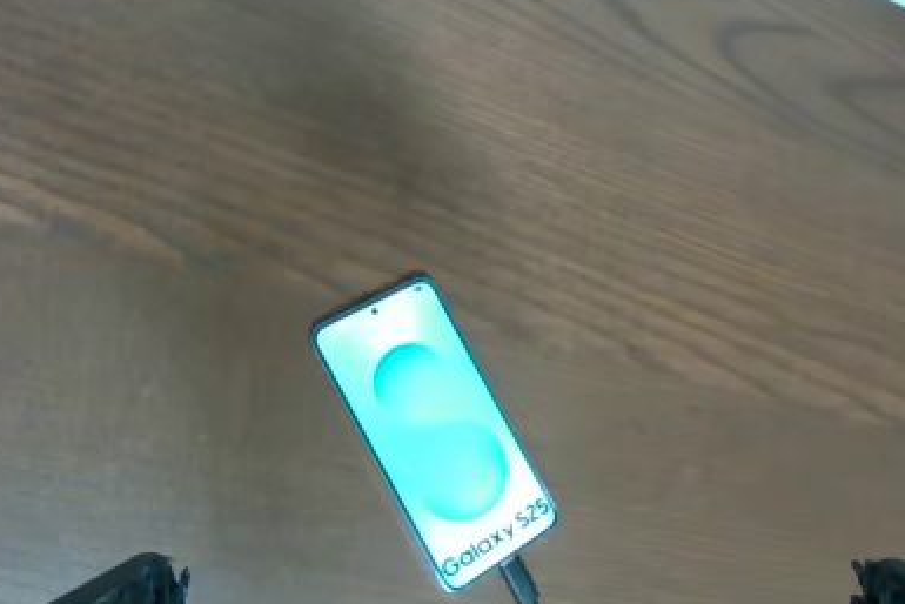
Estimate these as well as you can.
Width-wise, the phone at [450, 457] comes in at 0.068 m.
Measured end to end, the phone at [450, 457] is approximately 0.148 m.
